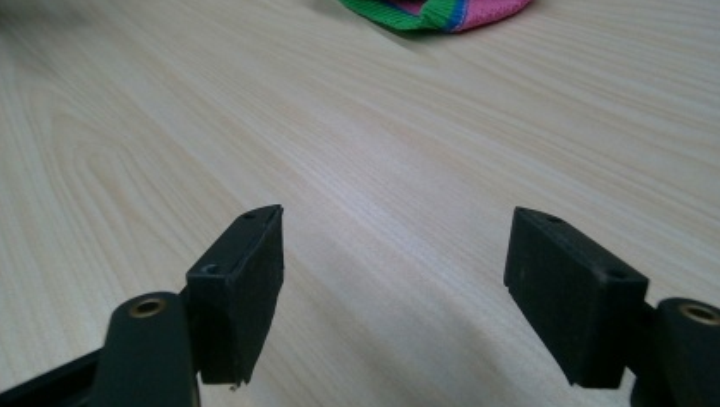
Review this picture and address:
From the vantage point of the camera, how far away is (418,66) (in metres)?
0.210

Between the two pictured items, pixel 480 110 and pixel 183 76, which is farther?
pixel 183 76

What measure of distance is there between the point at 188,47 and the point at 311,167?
5.85 inches

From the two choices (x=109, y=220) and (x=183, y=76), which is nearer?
(x=109, y=220)

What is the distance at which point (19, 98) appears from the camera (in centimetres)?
23.0

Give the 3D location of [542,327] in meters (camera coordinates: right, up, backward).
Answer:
(0.040, -0.027, -0.082)

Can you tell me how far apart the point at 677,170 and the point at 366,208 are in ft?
0.420

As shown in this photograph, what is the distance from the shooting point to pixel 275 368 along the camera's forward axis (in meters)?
0.121

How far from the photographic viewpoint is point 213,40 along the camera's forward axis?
0.818ft

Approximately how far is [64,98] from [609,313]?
0.947 feet

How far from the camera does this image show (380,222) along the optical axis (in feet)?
0.495

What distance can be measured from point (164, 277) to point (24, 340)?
5.1cm

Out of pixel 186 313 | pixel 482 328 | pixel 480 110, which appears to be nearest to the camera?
pixel 186 313

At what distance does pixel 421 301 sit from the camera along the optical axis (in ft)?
0.427

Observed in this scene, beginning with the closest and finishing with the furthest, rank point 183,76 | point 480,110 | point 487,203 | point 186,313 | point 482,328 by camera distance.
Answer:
1. point 186,313
2. point 482,328
3. point 487,203
4. point 480,110
5. point 183,76

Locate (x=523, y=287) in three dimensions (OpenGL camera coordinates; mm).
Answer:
(39, -20, -90)

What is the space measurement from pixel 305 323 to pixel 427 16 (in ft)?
0.606

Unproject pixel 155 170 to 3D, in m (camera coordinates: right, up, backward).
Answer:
(-0.100, 0.016, -0.181)

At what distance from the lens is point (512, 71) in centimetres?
19.9

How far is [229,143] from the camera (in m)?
0.187

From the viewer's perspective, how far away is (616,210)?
14.4 centimetres

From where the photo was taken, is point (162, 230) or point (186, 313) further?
point (162, 230)

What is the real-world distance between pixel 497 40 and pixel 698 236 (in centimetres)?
14.2
